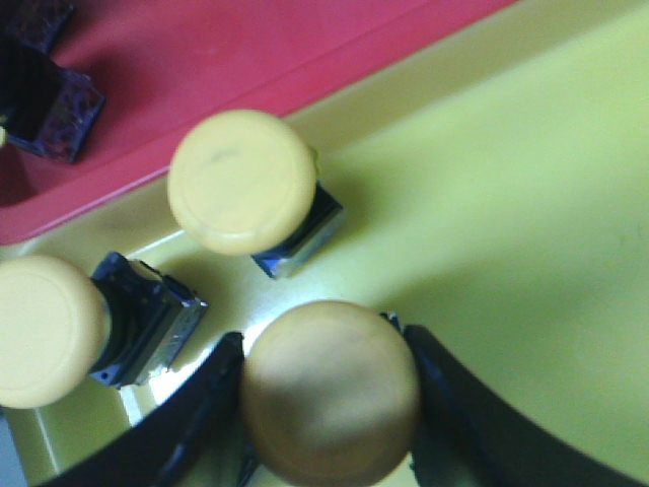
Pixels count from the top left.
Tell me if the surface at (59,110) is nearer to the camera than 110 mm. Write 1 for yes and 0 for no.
0
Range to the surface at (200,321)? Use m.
Maybe 0.197 m.
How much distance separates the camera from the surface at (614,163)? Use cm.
19.0 cm or so.
